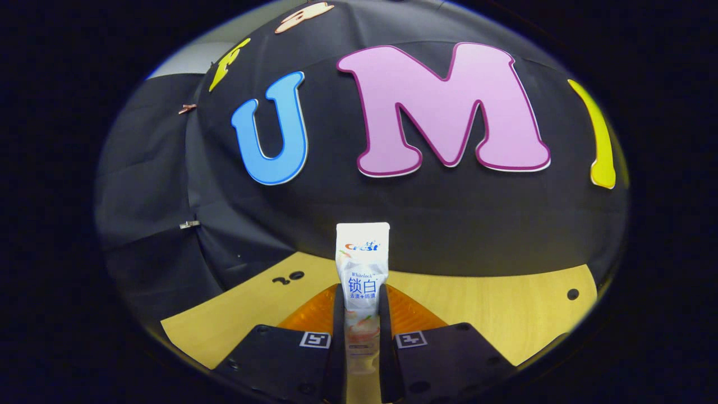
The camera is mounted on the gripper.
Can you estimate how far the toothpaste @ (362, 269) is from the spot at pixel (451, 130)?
That's roughly 11 in.
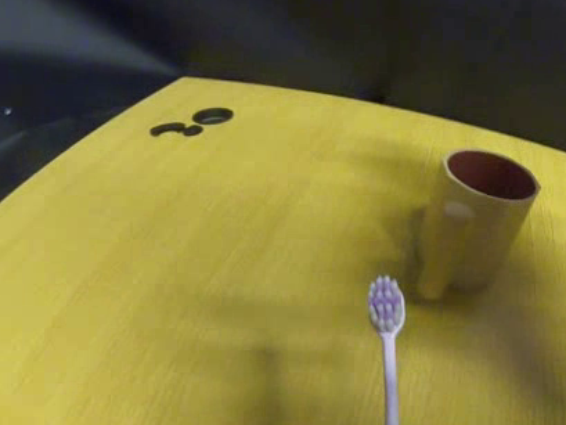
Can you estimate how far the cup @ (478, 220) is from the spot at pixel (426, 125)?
That's roughly 13 in.
